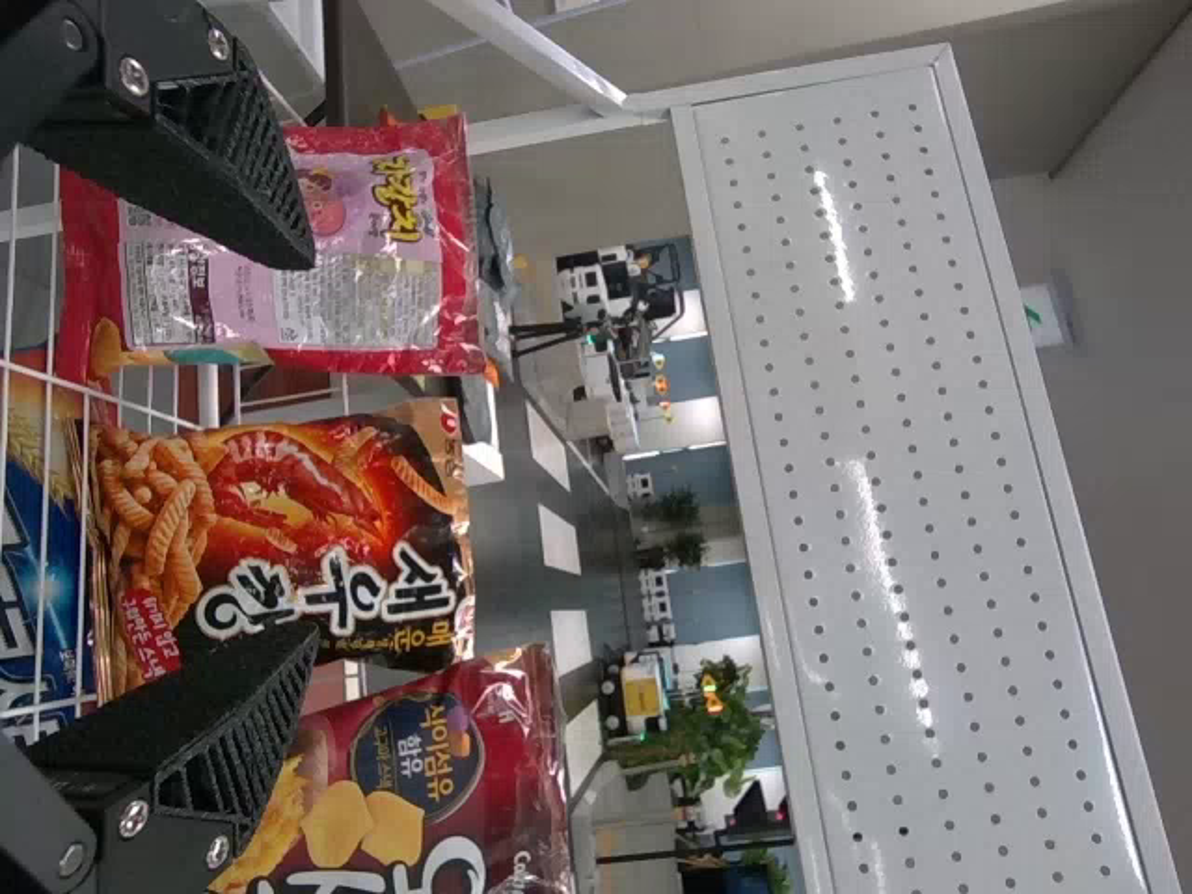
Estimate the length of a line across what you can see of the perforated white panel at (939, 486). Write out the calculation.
True size ≈ 19.0 cm
Edges: (744, 530), (1064, 459)
Apparent size = √((1064 − 744)² + (530 − 459)²) = 328 px
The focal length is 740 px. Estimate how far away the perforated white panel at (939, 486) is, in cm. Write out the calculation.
Distance = focal length × true size / apparent size = 740 × 19.0 / 328 = 42.9 cm
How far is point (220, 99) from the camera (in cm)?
11.5
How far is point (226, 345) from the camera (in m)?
0.40
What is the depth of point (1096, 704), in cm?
39.2
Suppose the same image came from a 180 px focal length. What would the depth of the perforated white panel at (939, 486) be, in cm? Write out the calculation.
Distance = focal length × true size / apparent size = 180 × 19.0 / 328 = 10.4 cm
